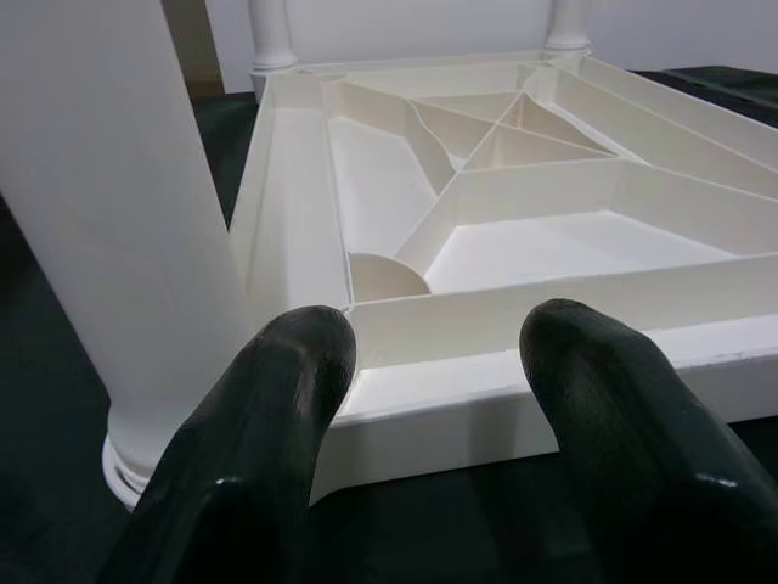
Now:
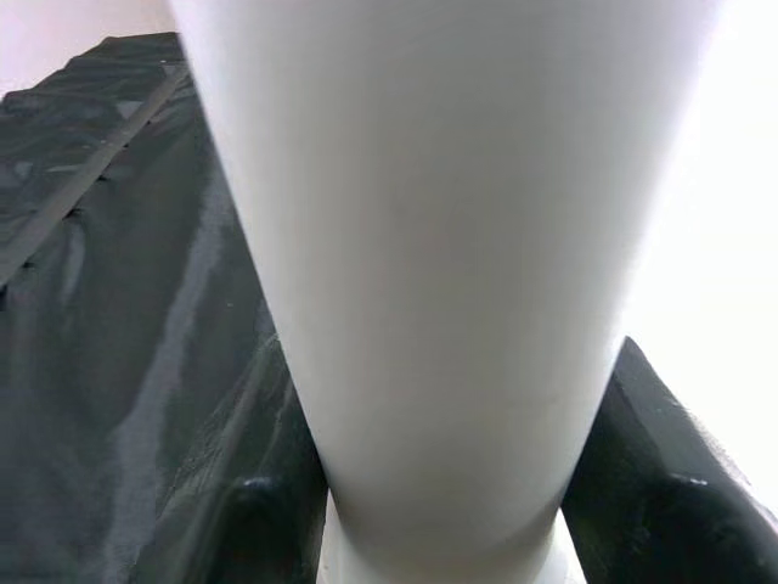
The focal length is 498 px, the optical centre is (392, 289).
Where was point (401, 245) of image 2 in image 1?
out of view
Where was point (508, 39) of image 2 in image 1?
out of view
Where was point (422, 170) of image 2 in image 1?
out of view
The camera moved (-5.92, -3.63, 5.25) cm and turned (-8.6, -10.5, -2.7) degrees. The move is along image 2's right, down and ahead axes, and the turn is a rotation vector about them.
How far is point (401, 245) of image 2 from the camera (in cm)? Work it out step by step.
In image 1: out of view, so can't triangulate
Estimated depth ≈ 4.8 cm
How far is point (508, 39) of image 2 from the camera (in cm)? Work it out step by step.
In image 1: out of view, so can't triangulate
Estimated depth ≈ 3.7 cm
